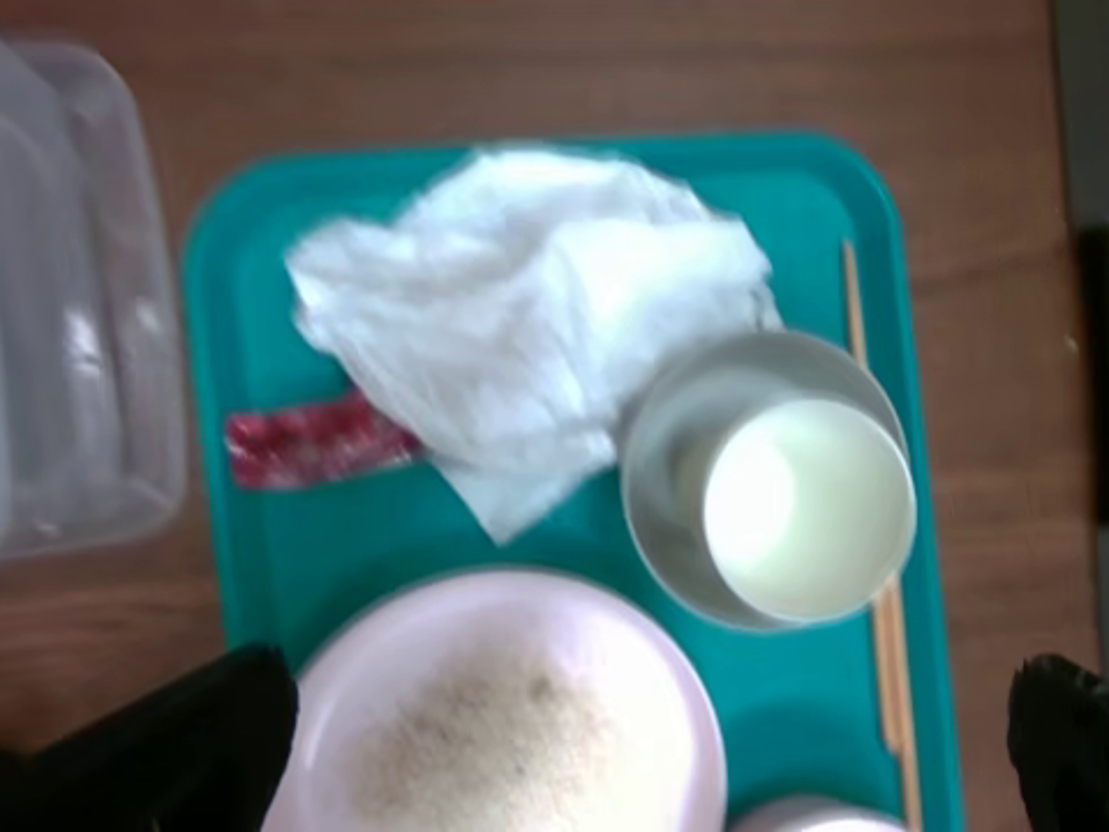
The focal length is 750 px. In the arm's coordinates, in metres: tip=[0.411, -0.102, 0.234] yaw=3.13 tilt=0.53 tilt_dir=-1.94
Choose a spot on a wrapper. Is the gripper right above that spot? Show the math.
Wrapper: pixel (322, 440)
Going straight down, the gripper lands at: (544, 512)
Error right in the image ≈ -0.088 m
Error up in the image ≈ 0.030 m
Image right, in the arm's axes = (cos(yaw), sin(yaw)) = (cos(3.13), sin(3.13)) = (-1.000, 0.012)
Image up, in the arm's axes = (-sin(yaw), cos(yaw)) = (-0.012, -1.000)
Move = error right × image right + error up × image up = -0.088 × (-1.000, 0.012) + 0.030 × (-0.012, -1.000) = (0.088, -0.031) m
Goal = tip + move = (0.411, -0.102) + (0.088, -0.031) = (0.499, -0.133) m
Distance to move = √(0.088² + (-0.031)²) = 0.093 m
Lined up (within 0.02 m)? 0.093 ≥ 0.02, so no
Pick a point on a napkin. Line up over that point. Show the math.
Napkin: pixel (520, 324)
Going straight down, the gripper lands at: (544, 512)
Error right in the image ≈ -0.012 m
Error up in the image ≈ 0.079 m
Image right, in the arm's axes = (cos(yaw), sin(yaw)) = (cos(3.13), sin(3.13)) = (-1.000, 0.012)
Image up, in the arm's axes = (-sin(yaw), cos(yaw)) = (-0.012, -1.000)
Move = error right × image right + error up × image up = -0.012 × (-1.000, 0.012) + 0.079 × (-0.012, -1.000) = (0.011, -0.079) m
Goal = tip + move = (0.411, -0.102) + (0.011, -0.079) = (0.422, -0.181) m
Distance to move = √(0.011² + (-0.079)²) = 0.080 m
Lined up before the move (within 0.02 m)? 0.080 ≥ 0.02, so no
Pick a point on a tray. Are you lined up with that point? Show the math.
Tray: pixel (805, 197)
Going straight down, the gripper lands at: (544, 512)
Error right in the image ≈ 0.116 m
Error up in the image ≈ 0.143 m
Image right, in the arm's axes = (cos(yaw), sin(yaw)) = (cos(3.13), sin(3.13)) = (-1.000, 0.012)
Image up, in the arm's axes = (-sin(yaw), cos(yaw)) = (-0.012, -1.000)
Move = error right × image right + error up × image up = 0.116 × (-1.000, 0.012) + 0.143 × (-0.012, -1.000) = (-0.118, -0.142) m
Goal = tip + move = (0.411, -0.102) + (-0.118, -0.142) = (0.293, -0.244) m
Distance to move = √((-0.118)² + (-0.142)²) = 0.185 m
Lined up (within 0.02 m)? 0.185 ≥ 0.02, so no
